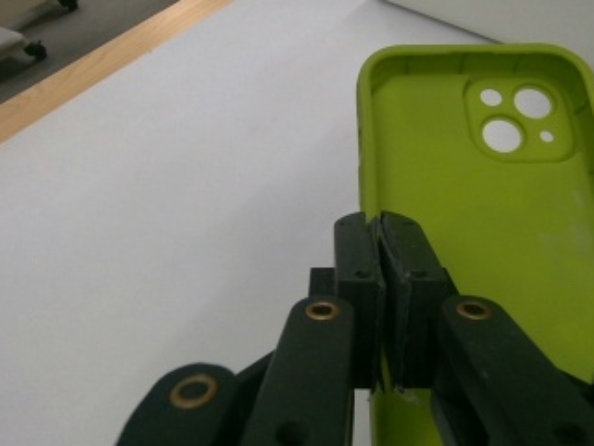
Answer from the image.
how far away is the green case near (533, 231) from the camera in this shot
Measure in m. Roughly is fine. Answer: 0.10 m
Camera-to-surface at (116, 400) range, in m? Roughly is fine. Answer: 0.21 m
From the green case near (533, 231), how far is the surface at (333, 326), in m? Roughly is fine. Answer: 0.06 m
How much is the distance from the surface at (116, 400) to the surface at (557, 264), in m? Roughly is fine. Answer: 0.21 m
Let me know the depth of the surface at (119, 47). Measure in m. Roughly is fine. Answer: 0.43 m
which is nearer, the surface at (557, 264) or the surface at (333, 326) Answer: The surface at (333, 326)
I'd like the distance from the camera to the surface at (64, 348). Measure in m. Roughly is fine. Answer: 0.23 m
